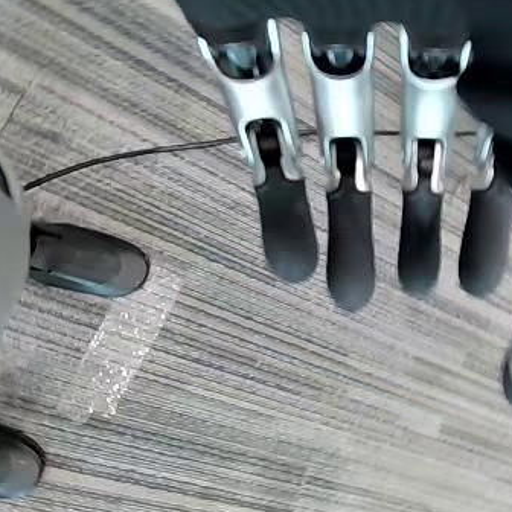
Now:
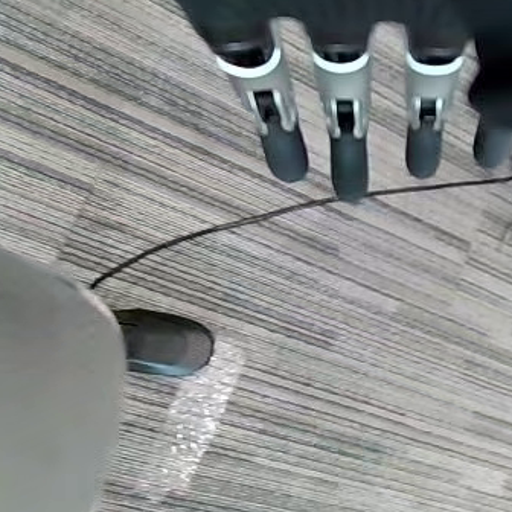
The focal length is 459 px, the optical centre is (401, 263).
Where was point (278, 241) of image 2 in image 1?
[223, 169]
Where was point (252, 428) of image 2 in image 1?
[186, 357]
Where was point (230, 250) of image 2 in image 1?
[172, 173]
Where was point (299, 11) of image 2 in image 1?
on the gripper
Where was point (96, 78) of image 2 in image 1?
out of view
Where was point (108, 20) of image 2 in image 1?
out of view
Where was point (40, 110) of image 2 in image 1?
out of view
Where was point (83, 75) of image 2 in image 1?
out of view
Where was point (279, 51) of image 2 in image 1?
on the gripper
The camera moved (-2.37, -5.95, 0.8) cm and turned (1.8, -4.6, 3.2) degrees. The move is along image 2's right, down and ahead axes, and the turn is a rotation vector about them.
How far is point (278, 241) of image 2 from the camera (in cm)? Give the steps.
Match in image 1: (223, 169)
Lens distortion: small
Corrected for the turn = (223, 169) rotated by (-1.8, 4.6, -3.2) degrees = (261, 195)
Parallax in y = 195 - 241 = -46 px
Pixels from centre = 195 - 263 = -68 px
Depth = (focal length * move down - pixels from centre * move ahead) / parallax = (459 * (-5.95) - (-68) * 0.8) / (-46) = (-2731.05 - (-54.4)) / (-46) = -2676.65 / (-46) = 58.2 cm
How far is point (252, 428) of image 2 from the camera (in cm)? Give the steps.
Match in image 1: (186, 357)
Lens distortion: small
Corrected for the turn = (186, 357) rotated by (-1.8, 4.6, -3.2) degrees = (234, 379)
Parallax in y = 379 - 428 = -49 px
Pixels from centre = 379 - 263 = 116 px
Depth = (focal length * move down - pixels from centre * move ahead) / parallax = (459 * (-5.95) - 116 * 0.8) / (-49) = (-2731.05 - 92.8) / (-49) = -2823.85 / (-49) = 57.6 cm
